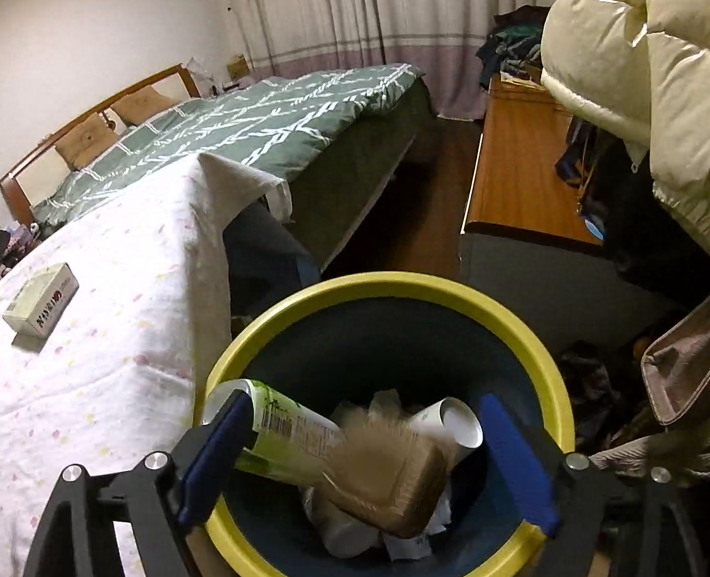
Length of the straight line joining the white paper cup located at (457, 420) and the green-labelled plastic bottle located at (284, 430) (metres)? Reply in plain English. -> It's about 0.155 m.
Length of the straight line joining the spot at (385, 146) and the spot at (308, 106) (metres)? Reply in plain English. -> It's about 0.365 m.
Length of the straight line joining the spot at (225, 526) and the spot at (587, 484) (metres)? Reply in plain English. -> It's about 0.171 m.
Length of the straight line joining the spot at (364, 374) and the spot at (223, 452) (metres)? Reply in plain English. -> It's about 0.206 m.
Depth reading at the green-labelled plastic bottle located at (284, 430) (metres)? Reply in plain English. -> 0.170 m.
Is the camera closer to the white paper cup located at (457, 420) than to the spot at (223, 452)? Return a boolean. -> false
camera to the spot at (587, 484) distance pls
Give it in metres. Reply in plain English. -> I'd estimate 0.056 m.
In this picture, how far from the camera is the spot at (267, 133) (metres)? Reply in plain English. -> Depth: 0.929 m.
